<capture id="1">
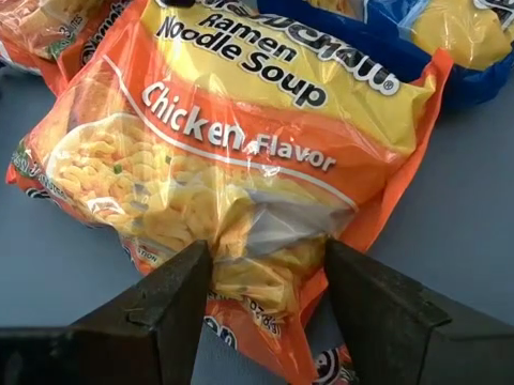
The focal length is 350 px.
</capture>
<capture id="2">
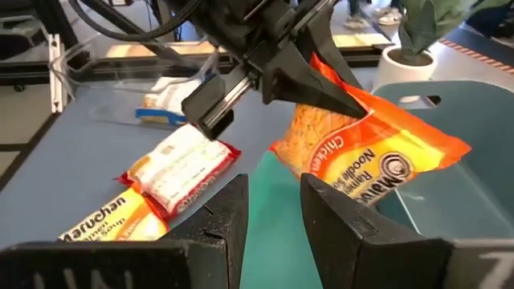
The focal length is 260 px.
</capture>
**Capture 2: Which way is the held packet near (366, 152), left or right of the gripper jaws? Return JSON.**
{"estimate": "right"}

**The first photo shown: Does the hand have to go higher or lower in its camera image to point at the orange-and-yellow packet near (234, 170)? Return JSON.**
{"estimate": "up"}

